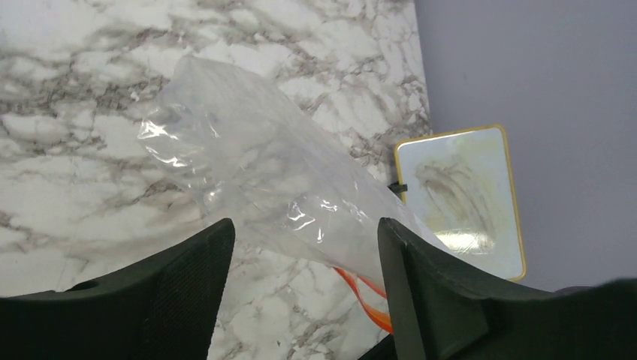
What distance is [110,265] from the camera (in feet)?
0.949

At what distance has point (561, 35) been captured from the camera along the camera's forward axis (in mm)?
618

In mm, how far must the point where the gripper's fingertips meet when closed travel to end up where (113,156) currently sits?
242

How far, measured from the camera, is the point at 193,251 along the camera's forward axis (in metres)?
0.101

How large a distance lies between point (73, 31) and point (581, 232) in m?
0.847

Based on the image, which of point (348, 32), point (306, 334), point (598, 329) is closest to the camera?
point (598, 329)

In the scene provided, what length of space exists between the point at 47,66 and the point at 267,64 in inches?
9.38

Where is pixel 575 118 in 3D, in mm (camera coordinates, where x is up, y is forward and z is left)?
(127, 620, -489)

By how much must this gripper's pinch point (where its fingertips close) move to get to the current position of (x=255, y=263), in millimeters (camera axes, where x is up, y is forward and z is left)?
(-78, 246, 74)

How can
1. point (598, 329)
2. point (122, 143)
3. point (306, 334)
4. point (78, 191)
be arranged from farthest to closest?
point (306, 334)
point (122, 143)
point (78, 191)
point (598, 329)

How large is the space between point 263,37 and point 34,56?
0.820 feet

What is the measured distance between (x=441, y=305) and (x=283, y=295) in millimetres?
375

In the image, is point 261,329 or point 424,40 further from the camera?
point 424,40

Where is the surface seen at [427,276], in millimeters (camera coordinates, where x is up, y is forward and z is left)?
(-24, 83, -27)

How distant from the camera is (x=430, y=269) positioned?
86 millimetres

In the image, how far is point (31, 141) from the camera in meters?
0.259

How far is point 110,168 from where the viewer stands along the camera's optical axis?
29.6 centimetres

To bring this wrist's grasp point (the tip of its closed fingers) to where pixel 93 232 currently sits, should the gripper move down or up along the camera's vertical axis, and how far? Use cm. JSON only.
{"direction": "down", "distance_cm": 2.4}

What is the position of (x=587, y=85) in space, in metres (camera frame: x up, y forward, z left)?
(0.185, 0.602, -0.496)

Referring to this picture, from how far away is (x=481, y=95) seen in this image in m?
0.734

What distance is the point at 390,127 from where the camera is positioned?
0.642 meters

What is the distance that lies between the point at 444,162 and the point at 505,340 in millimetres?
587

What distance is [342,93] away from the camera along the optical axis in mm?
546

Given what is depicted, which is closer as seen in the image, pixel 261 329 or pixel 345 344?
pixel 261 329

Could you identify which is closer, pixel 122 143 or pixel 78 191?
pixel 78 191

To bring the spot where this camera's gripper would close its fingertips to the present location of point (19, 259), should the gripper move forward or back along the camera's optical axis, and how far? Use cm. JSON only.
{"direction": "forward", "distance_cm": 9.9}

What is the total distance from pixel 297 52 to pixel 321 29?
0.266 ft
